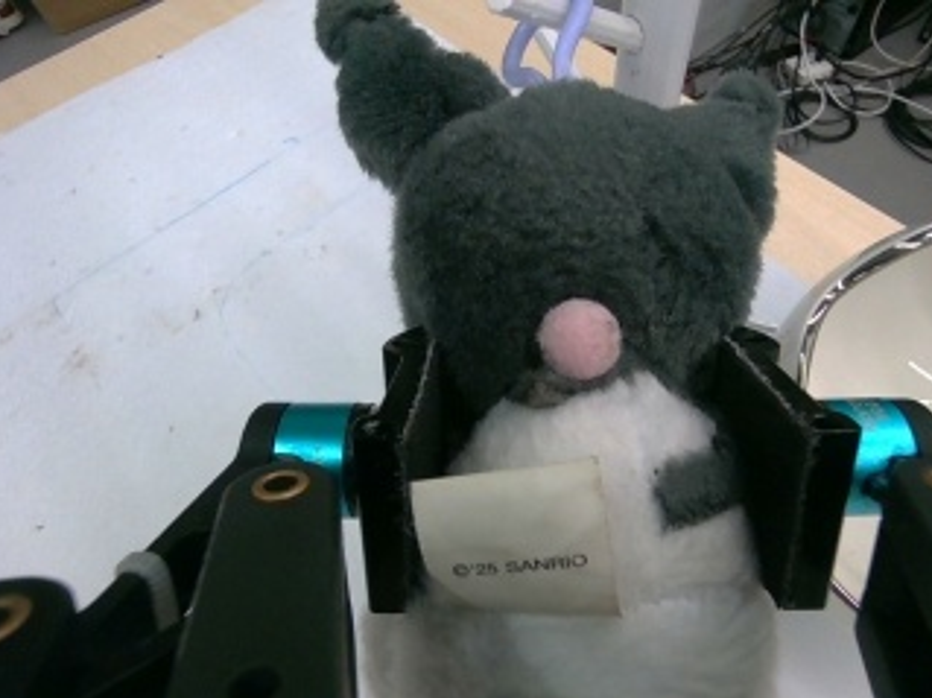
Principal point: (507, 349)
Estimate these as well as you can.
Question: Find the plush toy in the camera frame (x right, y down, z forward) and report its coordinates in centimetres.
Answer: [1.0, -1.9, 7.9]

Question: how far is the sewn paper label from the camera along each axis (x right, y down, z forward)? give three numbers in centimetres.
Answer: [0.1, 2.1, 6.9]

